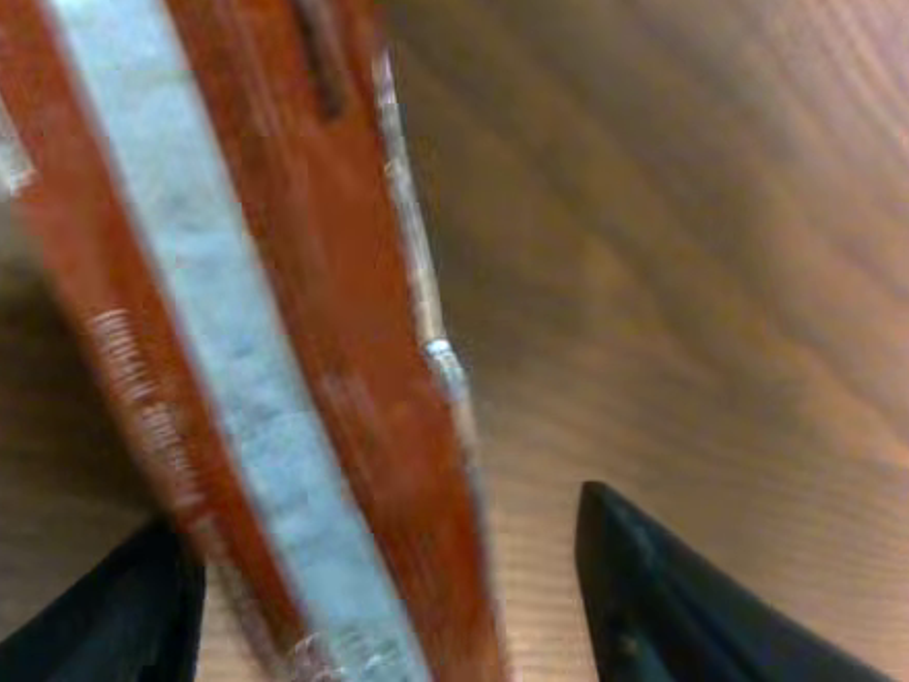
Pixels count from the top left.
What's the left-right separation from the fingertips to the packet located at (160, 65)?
0.8 inches left
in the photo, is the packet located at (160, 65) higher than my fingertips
yes
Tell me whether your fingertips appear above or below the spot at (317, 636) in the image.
above
